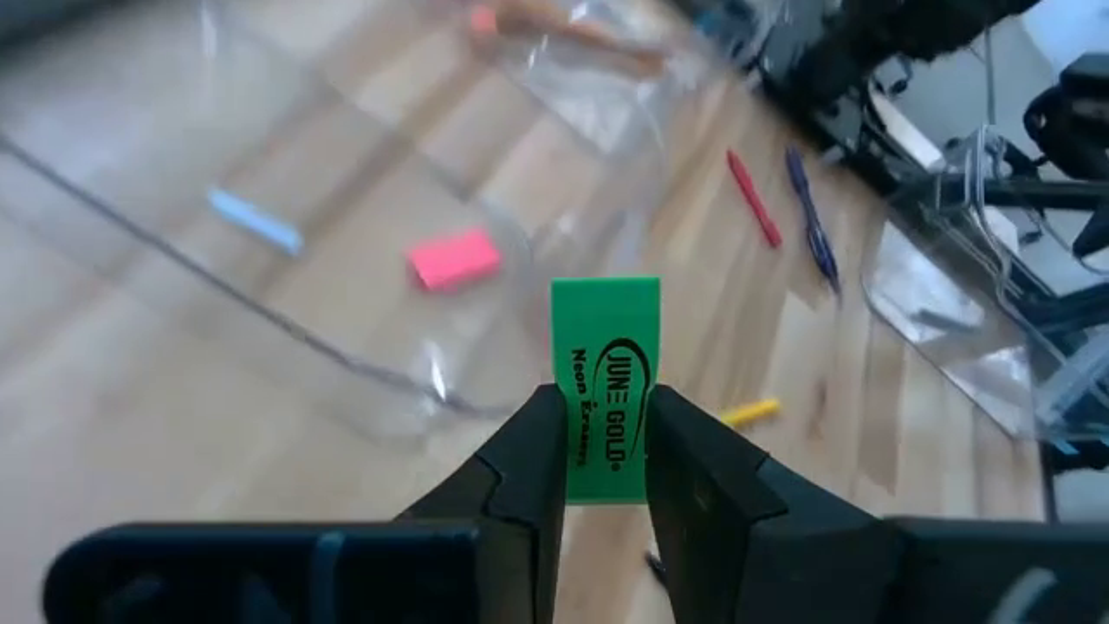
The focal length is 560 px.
[request] After turning the image a quarter turn counterclockwise, would the pink stubby eraser near (454, 260) sit below or above the short light-blue stick near (253, 221)?
[reply] Above
[request] Sweeping your gaze down the frame from its upper edge, which would you notice first, the small green rectangular eraser near (605, 390) or the thin red stick near (749, 195)?
[reply] The thin red stick
[request] If the image is rotated 180 degrees, which side of the short light-blue stick near (253, 221) does the thin red stick near (749, 195) end up on: right or left?
[reply] Left
[request] If a detector's box slid from the pink stubby eraser near (454, 260) onto the thin red stick near (749, 195) by mistake, did it slide left or right?
[reply] Right
